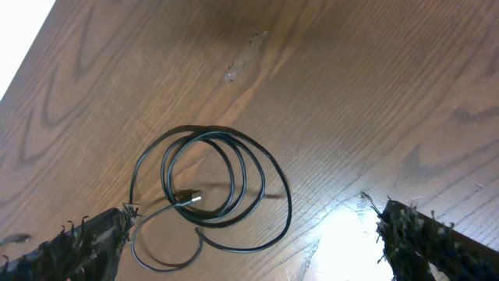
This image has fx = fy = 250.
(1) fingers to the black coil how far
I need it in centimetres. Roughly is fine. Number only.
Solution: 27
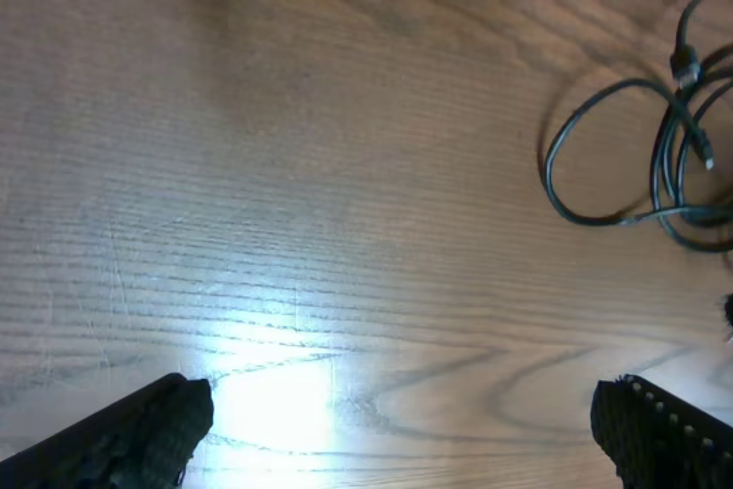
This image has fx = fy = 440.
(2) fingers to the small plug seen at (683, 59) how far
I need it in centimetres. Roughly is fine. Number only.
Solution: 29
